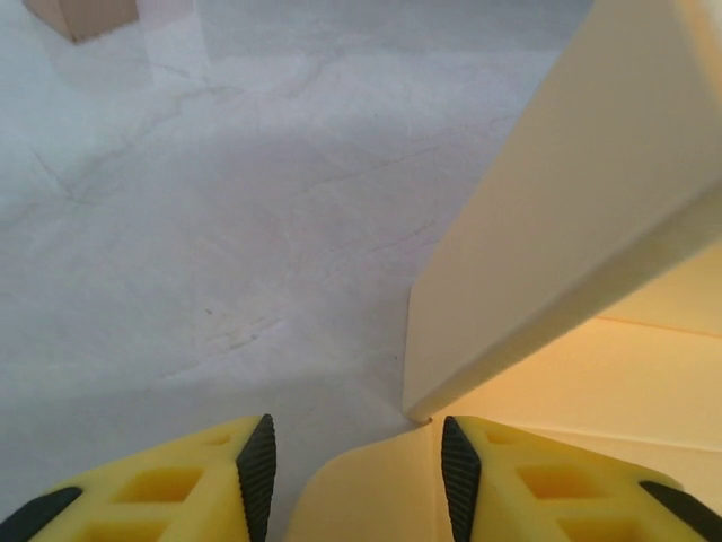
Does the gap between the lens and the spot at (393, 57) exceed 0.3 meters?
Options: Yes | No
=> No
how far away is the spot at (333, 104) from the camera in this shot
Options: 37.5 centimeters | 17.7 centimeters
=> 17.7 centimeters
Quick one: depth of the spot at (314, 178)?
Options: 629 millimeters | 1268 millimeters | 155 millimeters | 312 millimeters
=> 155 millimeters
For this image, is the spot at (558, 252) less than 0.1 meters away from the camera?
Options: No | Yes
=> Yes
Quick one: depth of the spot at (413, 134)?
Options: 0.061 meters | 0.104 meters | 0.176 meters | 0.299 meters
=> 0.176 meters
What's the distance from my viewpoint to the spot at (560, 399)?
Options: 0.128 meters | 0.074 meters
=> 0.128 meters
